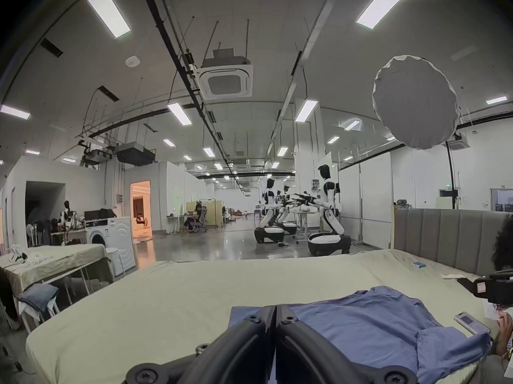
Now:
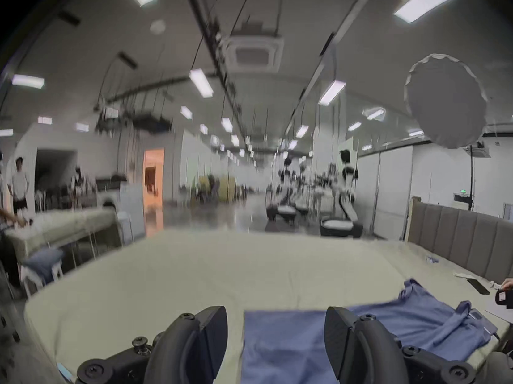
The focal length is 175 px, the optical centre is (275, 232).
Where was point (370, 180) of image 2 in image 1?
[354, 190]
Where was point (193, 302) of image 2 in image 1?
[175, 336]
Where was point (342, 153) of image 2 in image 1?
[321, 169]
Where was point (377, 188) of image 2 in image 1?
[361, 198]
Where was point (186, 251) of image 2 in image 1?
[170, 285]
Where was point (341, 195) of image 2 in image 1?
[325, 210]
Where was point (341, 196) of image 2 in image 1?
[325, 212]
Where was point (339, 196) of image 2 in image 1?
[323, 211]
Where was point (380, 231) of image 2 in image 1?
[368, 240]
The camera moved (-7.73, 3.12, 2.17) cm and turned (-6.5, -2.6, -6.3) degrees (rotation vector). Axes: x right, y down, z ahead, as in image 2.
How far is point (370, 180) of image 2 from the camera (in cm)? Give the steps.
In image 1: (354, 190)
Lens distortion: too large to triangulate
Depth by eye: about 353.4 cm
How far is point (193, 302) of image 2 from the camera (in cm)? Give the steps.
In image 1: (175, 336)
Lens distortion: too large to triangulate
Depth by eye: about 41.4 cm
